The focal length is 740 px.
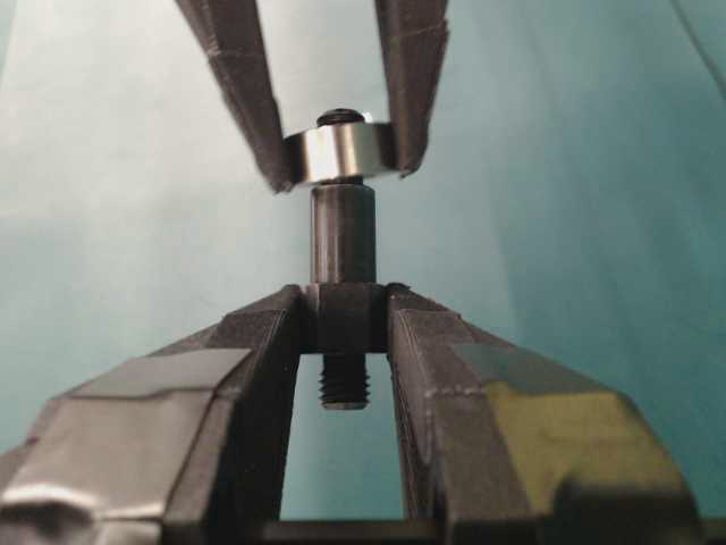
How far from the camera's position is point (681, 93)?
307 mm

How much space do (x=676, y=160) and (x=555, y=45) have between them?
80 mm

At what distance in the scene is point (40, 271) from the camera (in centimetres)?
31.4

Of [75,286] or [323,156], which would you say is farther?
[75,286]

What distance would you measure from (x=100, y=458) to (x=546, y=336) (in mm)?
214

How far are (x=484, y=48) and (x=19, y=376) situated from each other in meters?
0.244

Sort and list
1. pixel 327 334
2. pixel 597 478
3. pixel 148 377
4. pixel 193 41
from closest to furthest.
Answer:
pixel 597 478, pixel 148 377, pixel 327 334, pixel 193 41

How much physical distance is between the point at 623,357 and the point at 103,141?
0.816ft

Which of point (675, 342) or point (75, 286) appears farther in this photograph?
point (75, 286)

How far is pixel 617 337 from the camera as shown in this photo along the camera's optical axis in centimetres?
25.8

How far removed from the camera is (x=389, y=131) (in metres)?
0.161

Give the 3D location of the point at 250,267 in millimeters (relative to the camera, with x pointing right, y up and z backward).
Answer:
(-44, 6, -297)

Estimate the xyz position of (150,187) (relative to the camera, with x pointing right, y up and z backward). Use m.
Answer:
(-0.093, 0.042, -0.328)

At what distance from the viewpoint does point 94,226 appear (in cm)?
32.2

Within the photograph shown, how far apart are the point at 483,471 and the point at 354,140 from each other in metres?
0.102

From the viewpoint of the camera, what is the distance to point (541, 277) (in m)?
0.275

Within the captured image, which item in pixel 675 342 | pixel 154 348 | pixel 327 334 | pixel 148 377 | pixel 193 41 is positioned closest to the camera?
pixel 148 377

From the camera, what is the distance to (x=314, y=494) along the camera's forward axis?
0.248 m

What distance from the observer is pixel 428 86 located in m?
0.142

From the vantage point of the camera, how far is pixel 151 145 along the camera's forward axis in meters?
0.341

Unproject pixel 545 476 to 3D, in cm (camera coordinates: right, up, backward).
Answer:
(1.7, -1.8, -6.7)

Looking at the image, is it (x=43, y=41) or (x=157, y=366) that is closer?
(x=157, y=366)

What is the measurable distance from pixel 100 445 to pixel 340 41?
0.315m
